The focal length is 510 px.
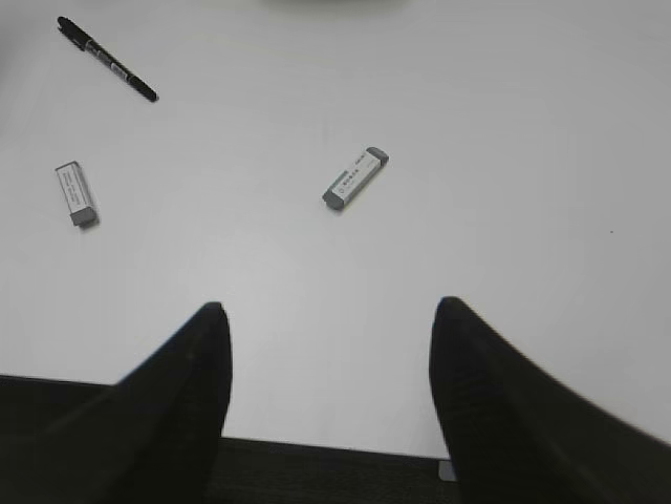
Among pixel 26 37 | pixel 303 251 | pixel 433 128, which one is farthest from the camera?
pixel 26 37

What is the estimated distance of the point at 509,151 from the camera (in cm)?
39.7

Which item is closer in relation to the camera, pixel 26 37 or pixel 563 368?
pixel 563 368

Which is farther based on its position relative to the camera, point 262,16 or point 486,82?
point 262,16

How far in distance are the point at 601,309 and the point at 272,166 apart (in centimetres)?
25.3

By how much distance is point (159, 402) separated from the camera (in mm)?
79

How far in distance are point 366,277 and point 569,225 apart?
149 mm

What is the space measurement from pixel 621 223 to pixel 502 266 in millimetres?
92

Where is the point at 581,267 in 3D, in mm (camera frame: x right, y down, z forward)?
(166, 24, 352)

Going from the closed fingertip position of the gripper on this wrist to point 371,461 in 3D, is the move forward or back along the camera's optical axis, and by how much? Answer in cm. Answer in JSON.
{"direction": "forward", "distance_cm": 20.2}

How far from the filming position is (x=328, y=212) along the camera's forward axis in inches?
14.97

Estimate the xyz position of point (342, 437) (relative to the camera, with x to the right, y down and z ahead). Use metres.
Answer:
(0.003, 0.124, 0.312)

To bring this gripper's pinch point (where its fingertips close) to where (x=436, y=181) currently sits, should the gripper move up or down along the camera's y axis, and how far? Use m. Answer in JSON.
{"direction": "up", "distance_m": 0.064}

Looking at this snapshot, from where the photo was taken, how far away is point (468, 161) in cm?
39.4

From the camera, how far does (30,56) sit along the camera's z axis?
46.7cm

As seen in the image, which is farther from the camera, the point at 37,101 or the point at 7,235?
the point at 37,101

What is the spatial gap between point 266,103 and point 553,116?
0.231m

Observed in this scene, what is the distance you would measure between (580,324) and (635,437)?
29.3 cm

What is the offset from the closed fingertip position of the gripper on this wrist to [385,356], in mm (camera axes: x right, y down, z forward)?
(32, 54, 211)

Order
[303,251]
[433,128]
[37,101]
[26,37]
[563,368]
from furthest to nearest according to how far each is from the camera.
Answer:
[26,37]
[37,101]
[433,128]
[303,251]
[563,368]

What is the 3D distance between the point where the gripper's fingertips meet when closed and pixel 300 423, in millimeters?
217

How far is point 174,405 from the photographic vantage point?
0.271 ft

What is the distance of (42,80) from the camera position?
1.486 feet

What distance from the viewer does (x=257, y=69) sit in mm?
446

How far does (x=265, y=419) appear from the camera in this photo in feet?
1.046

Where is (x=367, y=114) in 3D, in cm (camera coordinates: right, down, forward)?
(2.4, -9.6, 41.9)

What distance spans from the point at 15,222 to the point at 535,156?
39.6 centimetres
